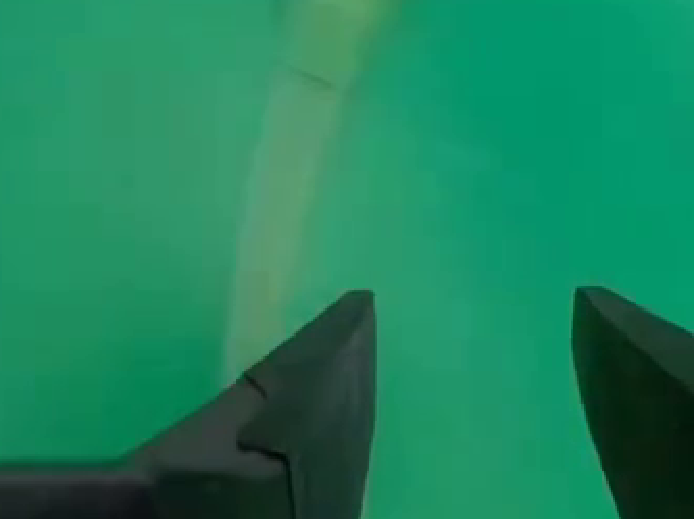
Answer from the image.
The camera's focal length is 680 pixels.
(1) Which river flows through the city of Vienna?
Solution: The Danube
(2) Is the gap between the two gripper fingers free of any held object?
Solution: Yes, it appears empty.
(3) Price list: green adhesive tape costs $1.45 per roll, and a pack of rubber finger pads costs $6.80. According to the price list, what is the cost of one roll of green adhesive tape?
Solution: $1.45 per roll
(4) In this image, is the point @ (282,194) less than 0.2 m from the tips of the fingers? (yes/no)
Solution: yes
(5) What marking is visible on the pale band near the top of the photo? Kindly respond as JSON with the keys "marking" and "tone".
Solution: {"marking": "short thin line across the band", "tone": "darker than the band"}
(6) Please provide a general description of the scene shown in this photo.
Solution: The photo shows a blurry, mostly plain green surface with a paler yellowish-green band running across it from the top towards the lower left. Two dark gripper fingers extend into view from the bottom and the right, and nothing is visibly held between them.
